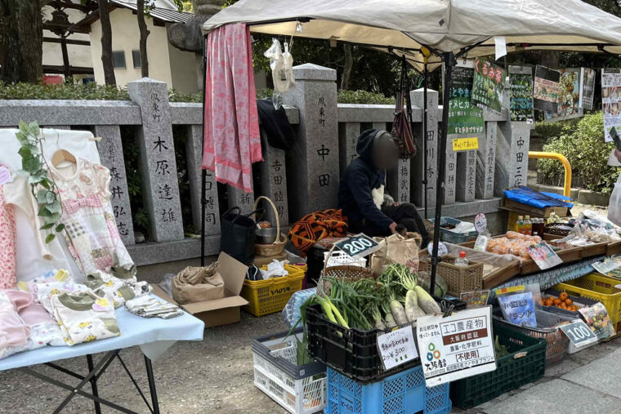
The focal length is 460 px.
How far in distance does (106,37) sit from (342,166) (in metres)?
8.62

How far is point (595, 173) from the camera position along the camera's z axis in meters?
9.98

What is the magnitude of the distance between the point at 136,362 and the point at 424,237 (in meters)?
3.37

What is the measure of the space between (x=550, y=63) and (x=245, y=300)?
15280mm

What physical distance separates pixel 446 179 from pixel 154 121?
4679mm

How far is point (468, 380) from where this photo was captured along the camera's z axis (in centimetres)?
318

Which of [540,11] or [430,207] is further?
[430,207]

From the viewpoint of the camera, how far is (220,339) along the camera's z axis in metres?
4.31

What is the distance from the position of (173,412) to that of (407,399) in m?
1.56

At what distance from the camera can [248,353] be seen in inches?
159

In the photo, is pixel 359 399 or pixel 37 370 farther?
pixel 37 370

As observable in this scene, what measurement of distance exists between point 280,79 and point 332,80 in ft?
5.12

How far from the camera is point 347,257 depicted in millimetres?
4211

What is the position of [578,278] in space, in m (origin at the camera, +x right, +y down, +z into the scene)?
(2.91, 0.77, 5.04)

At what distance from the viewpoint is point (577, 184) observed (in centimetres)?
1075

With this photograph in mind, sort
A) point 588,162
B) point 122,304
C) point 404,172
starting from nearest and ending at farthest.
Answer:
point 122,304, point 404,172, point 588,162

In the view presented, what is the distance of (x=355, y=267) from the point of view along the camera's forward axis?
12.4 ft

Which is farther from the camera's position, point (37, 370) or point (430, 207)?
point (430, 207)

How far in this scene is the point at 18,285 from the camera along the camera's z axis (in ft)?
8.41

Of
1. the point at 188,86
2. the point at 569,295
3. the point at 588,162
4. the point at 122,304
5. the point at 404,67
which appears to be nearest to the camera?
the point at 122,304

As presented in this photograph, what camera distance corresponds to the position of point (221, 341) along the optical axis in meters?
4.26

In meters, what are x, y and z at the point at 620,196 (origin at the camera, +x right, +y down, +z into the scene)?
(3.76, -0.13, 5.64)

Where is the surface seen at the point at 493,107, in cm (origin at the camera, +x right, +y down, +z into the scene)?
(177, -96, 450)
